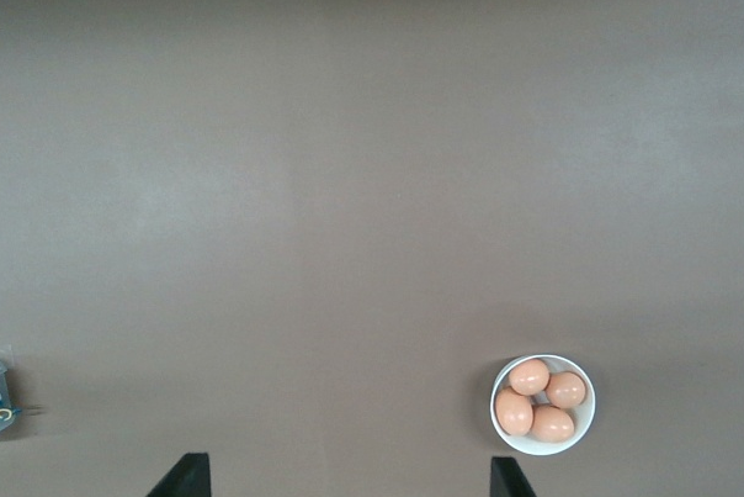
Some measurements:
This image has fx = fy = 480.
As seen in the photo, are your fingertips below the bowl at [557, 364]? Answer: Yes.
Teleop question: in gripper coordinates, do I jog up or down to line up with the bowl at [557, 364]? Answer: In gripper coordinates, the vertical direction toward the bowl at [557, 364] is down.
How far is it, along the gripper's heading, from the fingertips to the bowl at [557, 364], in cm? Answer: Around 38.1 cm to go.
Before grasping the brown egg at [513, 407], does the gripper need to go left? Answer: no
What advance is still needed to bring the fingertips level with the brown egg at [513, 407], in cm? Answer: About 36.3 cm, forward only.
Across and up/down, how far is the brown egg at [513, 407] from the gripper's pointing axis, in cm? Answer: Shift 15.8 cm to the right and 11.3 cm down.
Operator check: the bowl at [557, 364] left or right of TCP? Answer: Right, as far as I can tell.
